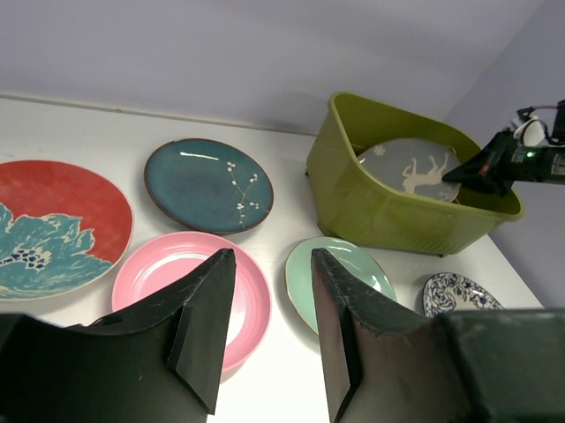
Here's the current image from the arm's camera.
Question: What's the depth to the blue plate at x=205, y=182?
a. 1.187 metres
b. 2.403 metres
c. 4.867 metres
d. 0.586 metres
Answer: d

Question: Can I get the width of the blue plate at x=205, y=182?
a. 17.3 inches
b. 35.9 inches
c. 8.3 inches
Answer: c

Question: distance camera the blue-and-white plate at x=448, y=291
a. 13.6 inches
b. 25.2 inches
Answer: b

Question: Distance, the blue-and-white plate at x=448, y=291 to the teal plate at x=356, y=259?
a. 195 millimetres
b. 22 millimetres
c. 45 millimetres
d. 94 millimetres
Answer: a

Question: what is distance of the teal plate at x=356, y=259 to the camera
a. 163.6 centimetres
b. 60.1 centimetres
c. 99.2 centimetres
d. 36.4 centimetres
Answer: b

